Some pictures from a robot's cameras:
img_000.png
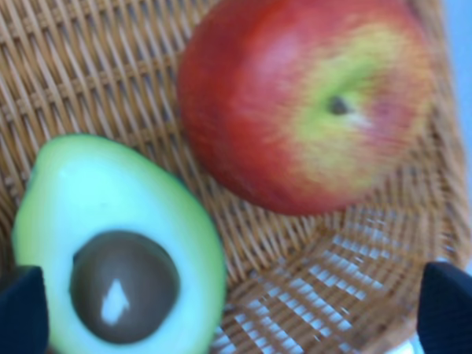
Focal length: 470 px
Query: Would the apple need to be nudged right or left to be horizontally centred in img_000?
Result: Left.
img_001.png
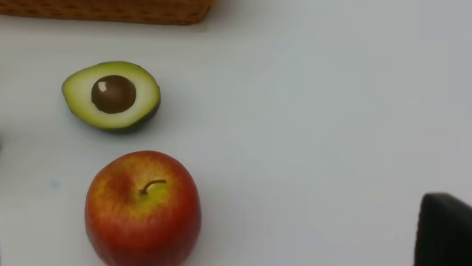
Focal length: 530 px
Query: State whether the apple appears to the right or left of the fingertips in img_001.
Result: Left.
